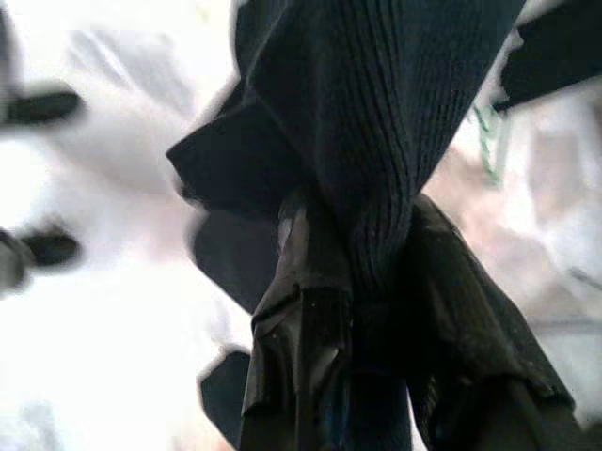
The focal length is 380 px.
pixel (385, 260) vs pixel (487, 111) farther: Pixel (487, 111)
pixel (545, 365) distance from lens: 6.5 cm
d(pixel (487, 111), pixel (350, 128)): 110.3 cm
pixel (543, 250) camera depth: 105.8 cm
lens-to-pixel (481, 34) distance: 6.3 cm
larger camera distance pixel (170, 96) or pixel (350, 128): Pixel (170, 96)
